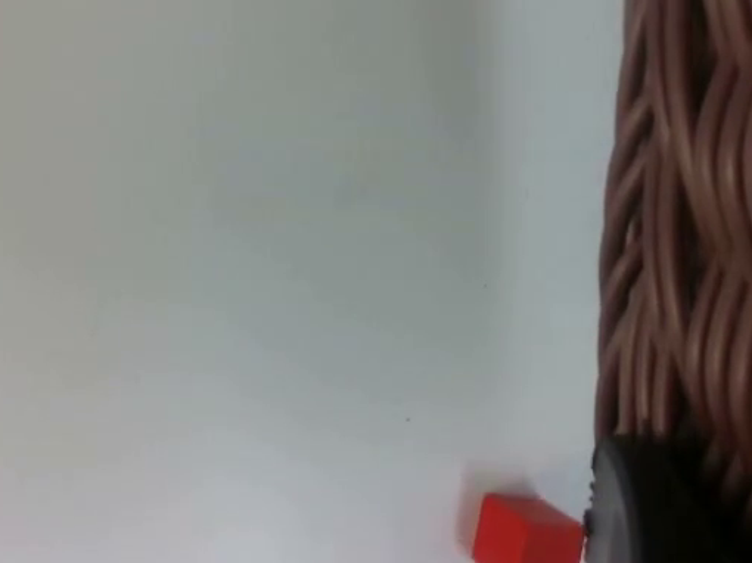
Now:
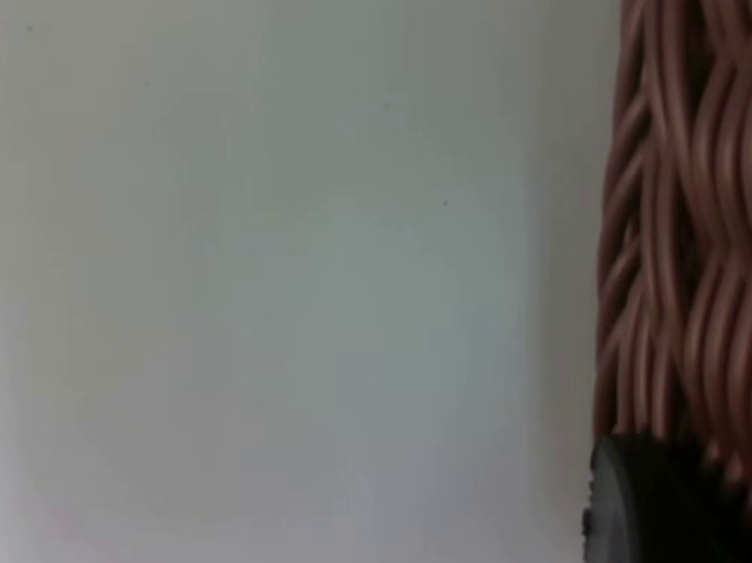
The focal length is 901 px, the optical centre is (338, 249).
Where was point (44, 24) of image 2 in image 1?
out of view
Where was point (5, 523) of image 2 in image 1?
out of view
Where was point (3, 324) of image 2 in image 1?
out of view
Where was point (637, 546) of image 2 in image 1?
on the gripper
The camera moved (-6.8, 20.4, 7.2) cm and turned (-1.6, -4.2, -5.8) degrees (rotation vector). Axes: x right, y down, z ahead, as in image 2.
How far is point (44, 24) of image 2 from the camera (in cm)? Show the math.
In image 1: out of view, so can't triangulate
Depth by eye ≈ 22.0 cm
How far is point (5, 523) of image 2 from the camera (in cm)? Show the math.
In image 1: out of view, so can't triangulate
Depth by eye ≈ 23.7 cm
